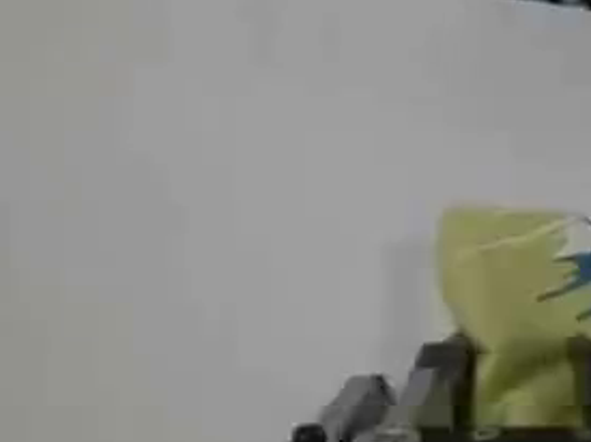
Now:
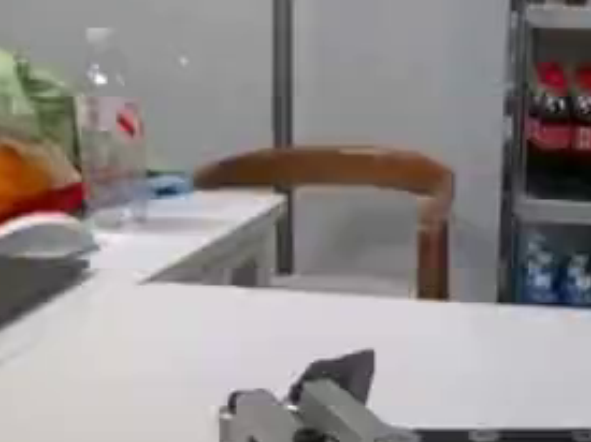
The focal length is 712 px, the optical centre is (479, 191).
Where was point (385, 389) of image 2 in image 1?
[386, 59]
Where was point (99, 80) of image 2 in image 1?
out of view
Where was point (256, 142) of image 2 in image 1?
out of view
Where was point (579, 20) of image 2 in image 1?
out of view
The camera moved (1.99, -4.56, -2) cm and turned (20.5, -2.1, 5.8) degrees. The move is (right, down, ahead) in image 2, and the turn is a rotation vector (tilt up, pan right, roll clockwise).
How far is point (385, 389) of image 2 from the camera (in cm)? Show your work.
Same point in image 1: (386, 59)
Lens distortion: small
Corrected for the turn = (386, 59) rotated by (-20.5, 2.1, -5.8) degrees = (413, 325)
Parallax in y = 325 - 389 = -64 px
Pixels from centre = 325 - 191 = 134 px
Depth = (focal length * move down - pixels from centre * move ahead) / parallax = (712 * (-4.56) - 134 * (-2)) / (-64) = (-3246.72 - (-268)) / (-64) = -2978.72 / (-64) = 46.5 cm
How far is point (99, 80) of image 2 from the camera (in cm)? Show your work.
Same point in image 1: out of view, so can't triangulate
Depth ≈ 78.5 cm
